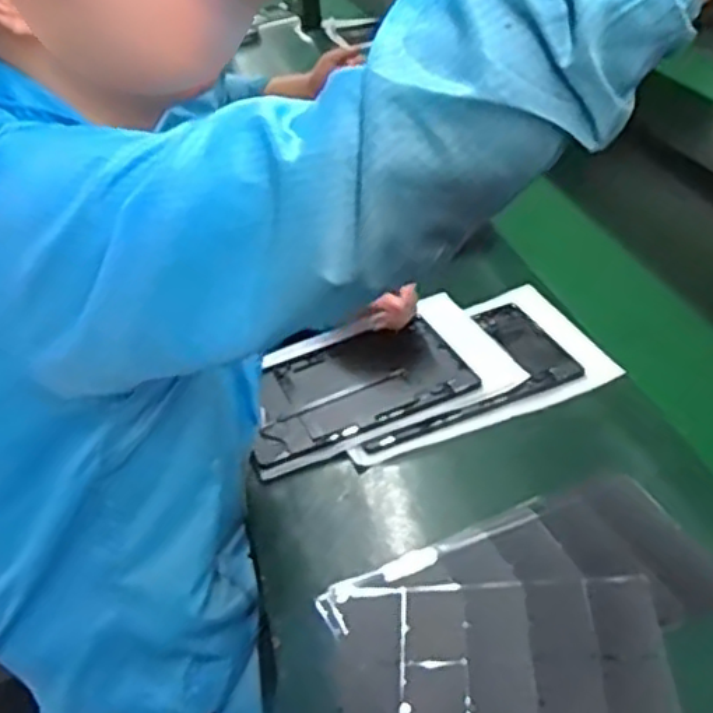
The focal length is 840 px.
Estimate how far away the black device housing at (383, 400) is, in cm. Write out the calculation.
Opposite edges: (252, 463), (465, 363)
Physical size: about 24.7 cm
Size in the image = sqrt((465 - 252)^2 + (463 - 363)^2) = 235 px
Depth = focal length * physical size / size in the image = 840 * 24.7 / 235 = 88.3 cm
